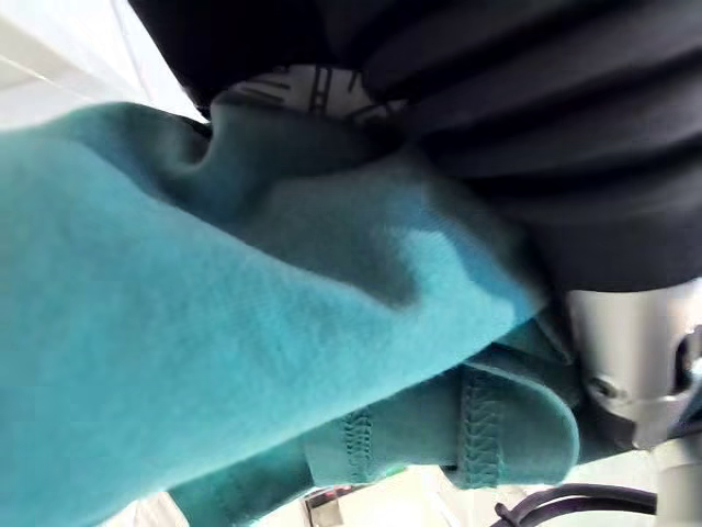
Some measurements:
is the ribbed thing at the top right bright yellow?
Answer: no, it's black
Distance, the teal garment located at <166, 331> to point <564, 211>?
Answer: 7.2 centimeters
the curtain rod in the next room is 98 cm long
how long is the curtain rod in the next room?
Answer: 98 cm
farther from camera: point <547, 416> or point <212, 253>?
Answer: point <547, 416>
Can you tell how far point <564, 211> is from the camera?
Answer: 6.0 centimeters
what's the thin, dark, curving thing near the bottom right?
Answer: looks like a cable
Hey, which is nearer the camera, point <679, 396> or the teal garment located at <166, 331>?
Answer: the teal garment located at <166, 331>
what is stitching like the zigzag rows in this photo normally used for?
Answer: it's used to hold layers of fabric together.
